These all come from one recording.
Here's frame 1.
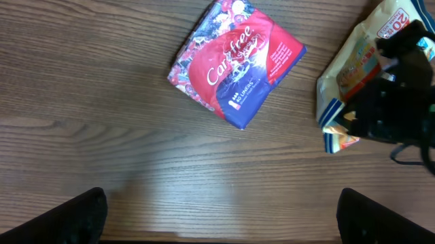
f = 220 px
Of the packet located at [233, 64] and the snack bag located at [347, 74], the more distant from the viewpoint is the snack bag.
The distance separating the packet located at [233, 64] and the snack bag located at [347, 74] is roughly 6.8 inches.
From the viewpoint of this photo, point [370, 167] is 15.5 inches away.
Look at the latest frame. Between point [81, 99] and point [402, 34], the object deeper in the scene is point [81, 99].
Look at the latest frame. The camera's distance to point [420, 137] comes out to 8.5 inches.
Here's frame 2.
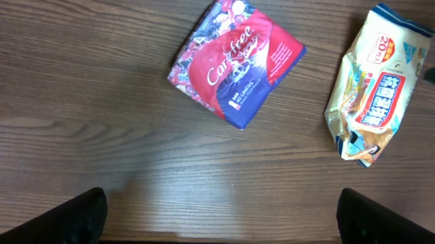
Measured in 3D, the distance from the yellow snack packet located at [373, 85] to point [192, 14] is 10.8 inches.
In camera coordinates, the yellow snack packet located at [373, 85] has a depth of 12.4 inches.
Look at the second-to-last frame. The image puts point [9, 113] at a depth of 11.6 inches.
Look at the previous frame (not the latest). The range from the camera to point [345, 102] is 11.9 inches.
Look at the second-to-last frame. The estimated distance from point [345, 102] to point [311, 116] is 2.3 inches.
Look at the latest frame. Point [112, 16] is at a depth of 10.9 inches.
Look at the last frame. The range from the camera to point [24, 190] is 12.8 inches.
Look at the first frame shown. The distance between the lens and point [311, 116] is 13.8 inches.
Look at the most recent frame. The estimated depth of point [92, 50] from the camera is 11.2 inches.
